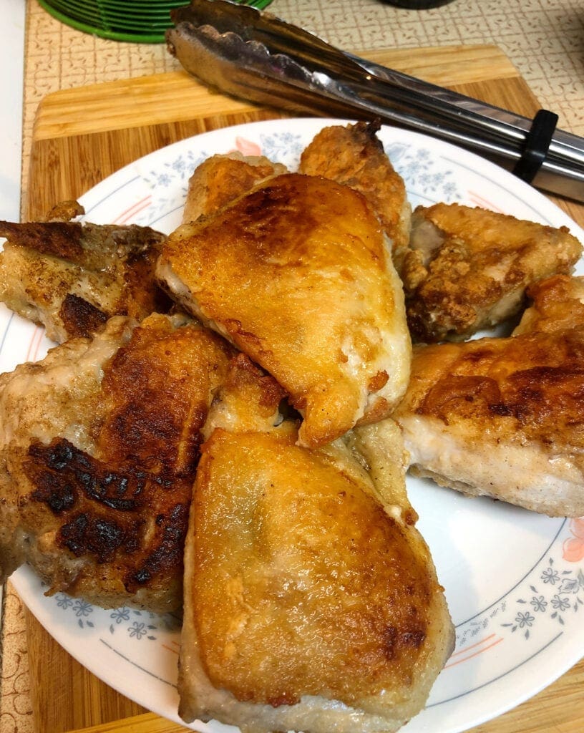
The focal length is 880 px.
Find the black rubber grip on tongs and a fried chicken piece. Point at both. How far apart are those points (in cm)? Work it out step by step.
Black rubber grip on tongs: pixel (536, 145), depth ≈ 50.6 cm
Fried chicken piece: pixel (302, 297), depth ≈ 35.8 cm
Difference across the image ≈ 16.9 cm
Depth difference = 50.6 - 35.8 = 14.8 cm
Straight-line distance = sqrt(difference across the image^2 + depth difference^2) = sqrt(16.9^2 + 14.8^2) = 22.5 cm
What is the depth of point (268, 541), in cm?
33.3
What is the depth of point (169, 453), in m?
0.363
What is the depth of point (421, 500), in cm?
40.4
